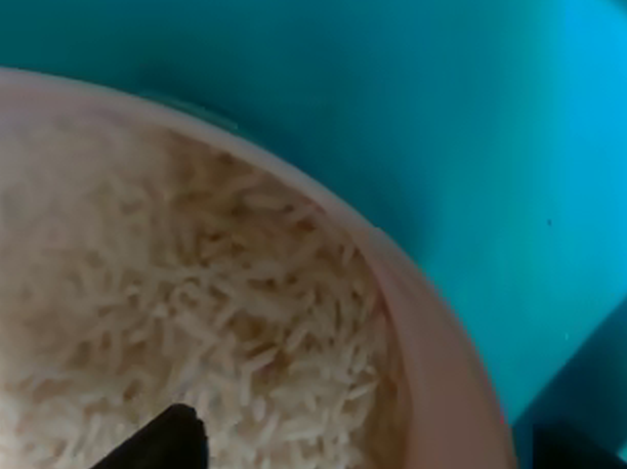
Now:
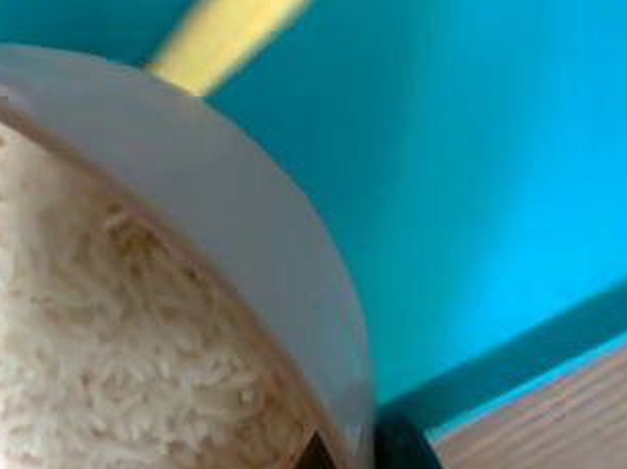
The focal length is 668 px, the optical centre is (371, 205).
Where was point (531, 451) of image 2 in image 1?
out of view
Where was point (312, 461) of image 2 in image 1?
on the gripper
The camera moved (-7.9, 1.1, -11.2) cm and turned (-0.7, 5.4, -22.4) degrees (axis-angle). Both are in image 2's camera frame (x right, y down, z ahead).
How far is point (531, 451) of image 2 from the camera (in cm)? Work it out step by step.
Same point in image 1: out of view, so can't triangulate
Depth by eye: about 28.6 cm
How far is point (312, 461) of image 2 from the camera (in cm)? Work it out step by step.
Same point in image 1: it moves with the camera, so can't triangulate
Depth by eye: about 7.5 cm
